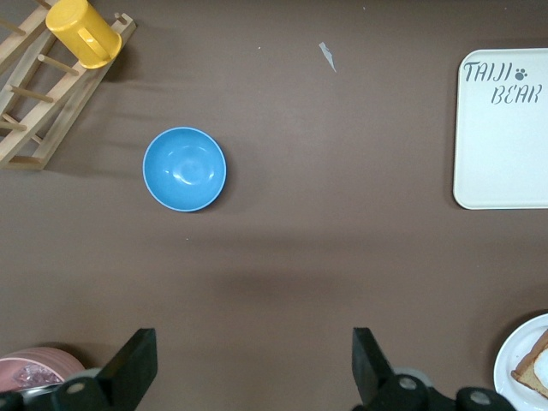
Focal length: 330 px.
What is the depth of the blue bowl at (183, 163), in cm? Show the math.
Actual size ≈ 13.6 cm
Edge pixels: (184, 127), (184, 211)
Apparent size = 211 - 127 = 84 px
Distance = focal length * actual size / apparent size = 330 * 13.6 / 84 = 53.4 cm
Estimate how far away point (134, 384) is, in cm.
12.7
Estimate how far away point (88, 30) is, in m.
0.456
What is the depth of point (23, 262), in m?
0.608
